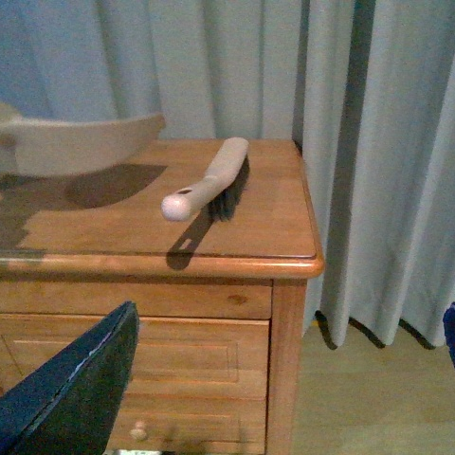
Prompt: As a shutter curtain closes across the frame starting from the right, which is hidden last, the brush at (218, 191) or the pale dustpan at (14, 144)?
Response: the pale dustpan

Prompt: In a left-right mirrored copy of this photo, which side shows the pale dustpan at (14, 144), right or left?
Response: right

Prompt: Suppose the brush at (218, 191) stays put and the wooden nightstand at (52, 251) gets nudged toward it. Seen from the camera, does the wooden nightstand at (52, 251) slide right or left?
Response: right

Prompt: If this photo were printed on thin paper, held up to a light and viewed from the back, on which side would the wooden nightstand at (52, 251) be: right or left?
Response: right

